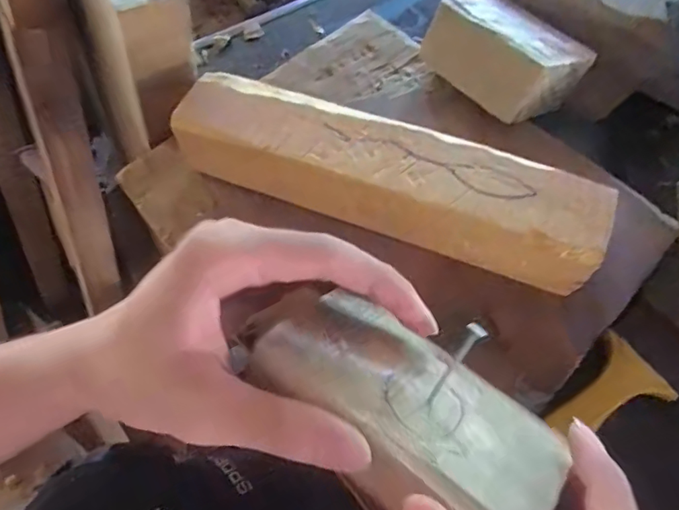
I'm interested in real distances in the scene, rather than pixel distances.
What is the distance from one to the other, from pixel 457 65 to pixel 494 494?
0.246 metres

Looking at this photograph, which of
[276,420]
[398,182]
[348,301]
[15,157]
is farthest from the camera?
[15,157]

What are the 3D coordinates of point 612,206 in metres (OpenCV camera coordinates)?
(0.130, -0.023, 0.247)

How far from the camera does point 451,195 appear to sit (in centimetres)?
24.9

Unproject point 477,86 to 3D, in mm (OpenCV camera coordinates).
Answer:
(83, -102, 313)

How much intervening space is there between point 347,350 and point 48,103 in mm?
391

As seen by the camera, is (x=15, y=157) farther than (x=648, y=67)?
Yes

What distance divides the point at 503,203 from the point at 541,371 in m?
0.084

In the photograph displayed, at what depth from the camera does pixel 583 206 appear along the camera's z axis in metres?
0.246

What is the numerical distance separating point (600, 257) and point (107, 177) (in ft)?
1.645

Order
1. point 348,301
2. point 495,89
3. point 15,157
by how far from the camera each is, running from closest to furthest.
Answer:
point 348,301
point 495,89
point 15,157

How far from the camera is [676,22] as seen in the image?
0.320 metres

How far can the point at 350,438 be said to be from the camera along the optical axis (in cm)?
17.3

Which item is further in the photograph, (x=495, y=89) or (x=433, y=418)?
(x=495, y=89)

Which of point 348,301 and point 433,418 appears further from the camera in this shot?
point 348,301

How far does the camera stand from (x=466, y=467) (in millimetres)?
175

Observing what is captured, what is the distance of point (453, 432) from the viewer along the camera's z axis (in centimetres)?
18.6

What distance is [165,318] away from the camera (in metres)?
0.191

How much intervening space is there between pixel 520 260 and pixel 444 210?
1.85 inches

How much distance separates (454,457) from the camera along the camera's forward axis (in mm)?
176

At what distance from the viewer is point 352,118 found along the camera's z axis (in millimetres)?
273

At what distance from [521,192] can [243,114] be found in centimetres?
14.8

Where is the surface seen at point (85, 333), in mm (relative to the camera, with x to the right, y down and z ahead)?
(-103, 32, 211)
